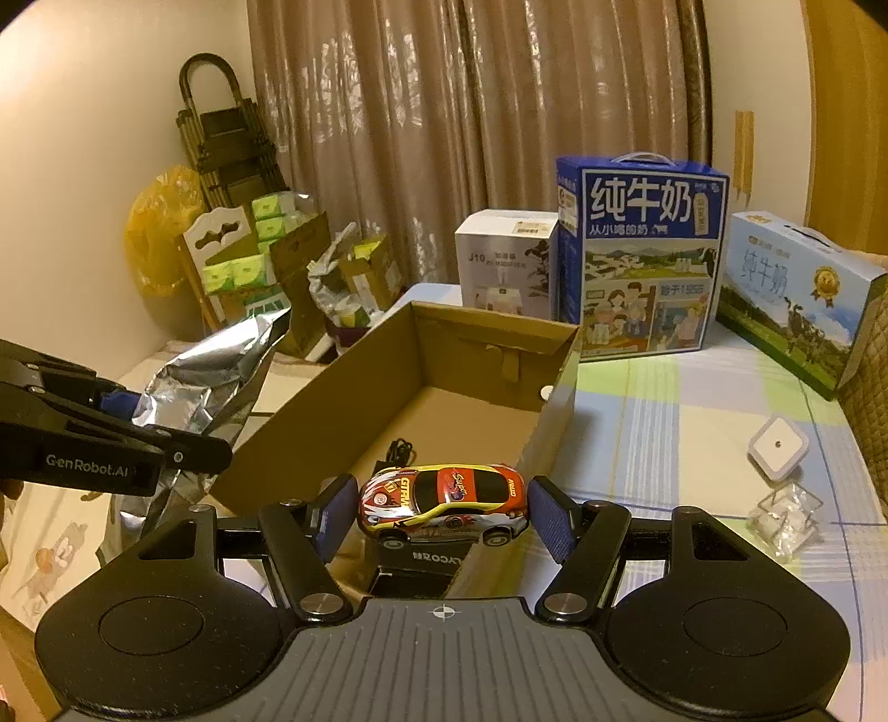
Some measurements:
Could you tell me the width of the toy car?
a. 0.2 in b. 0.1 in c. 0.5 in d. 1.0 in
Answer:
d. 1.0 in
Tell me which of the cardboard box @ (506,254) and the toy car is more distant from the lens.
a. the cardboard box b. the toy car
Answer:
a. the cardboard box
Estimate the actual length of the toy car.
a. 0.6 in b. 2.1 in c. 0.3 in d. 1.2 in
Answer:
b. 2.1 in
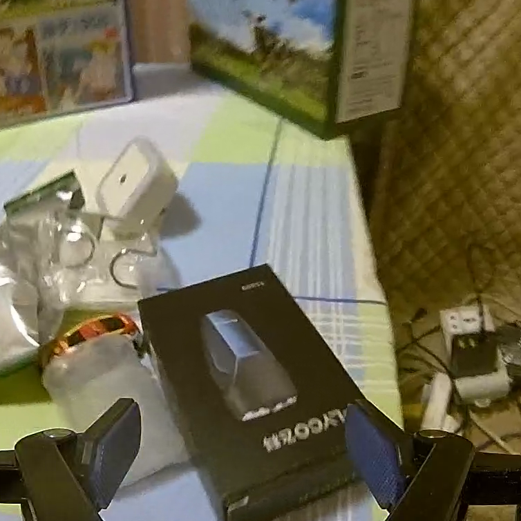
Could you tell me the width of the black box @ (257,389)?
a. 3.1 in b. 5.6 in
Answer:
a. 3.1 in
Tell me which of the cardboard box @ (299,18) and the black box @ (257,389) is more distant from the lens.
a. the cardboard box b. the black box
Answer:
a. the cardboard box
